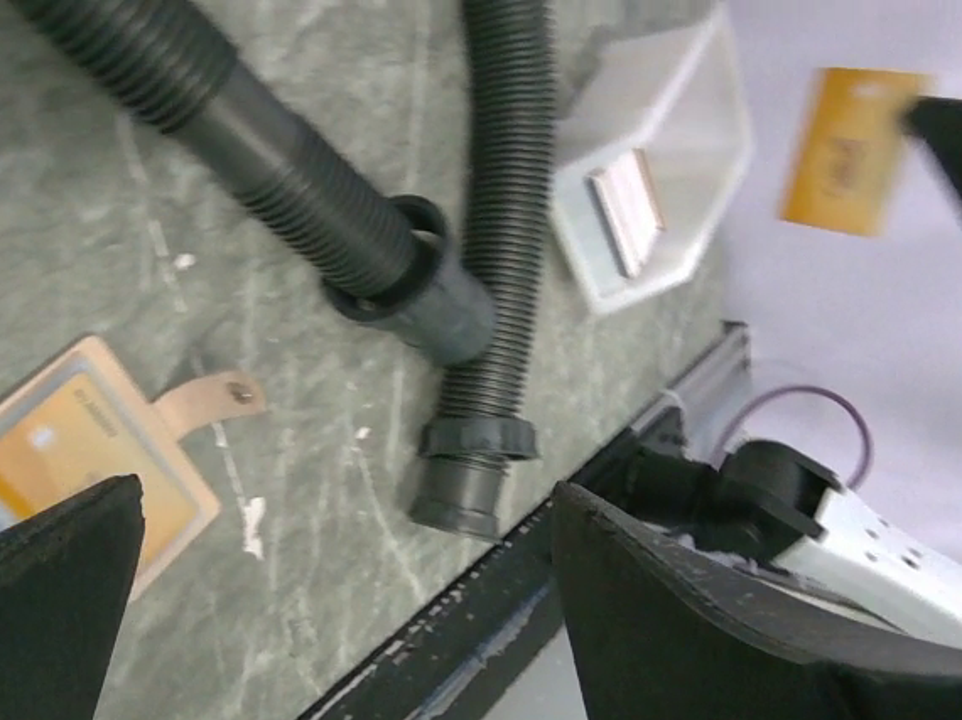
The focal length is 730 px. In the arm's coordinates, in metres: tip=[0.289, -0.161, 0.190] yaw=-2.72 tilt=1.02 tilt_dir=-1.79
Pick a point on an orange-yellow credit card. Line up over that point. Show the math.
Orange-yellow credit card: pixel (839, 189)
Where the gripper would land: (30, 407)
Gap right in the picture ≈ 0.385 m
Gap up in the picture ≈ 0.109 m
Picture right, in the arm's axes = (cos(yaw), sin(yaw)) = (cos(-2.72), sin(-2.72)) = (-0.912, -0.409)
Picture up, in the arm's axes = (-sin(yaw), cos(yaw)) = (0.409, -0.912)
Move = gap right · picture right + gap up · picture up = 0.385 · (-0.912, -0.409) + 0.109 · (0.409, -0.912) = (-0.307, -0.257) m
New position = tip + move = (0.289, -0.161) + (-0.307, -0.257) = (-0.018, -0.418) m
Length of the move = √((-0.307)² + (-0.257)²) = 0.400 m
Already lined up (within 0.02 m)? 0.400 ≥ 0.02, so no
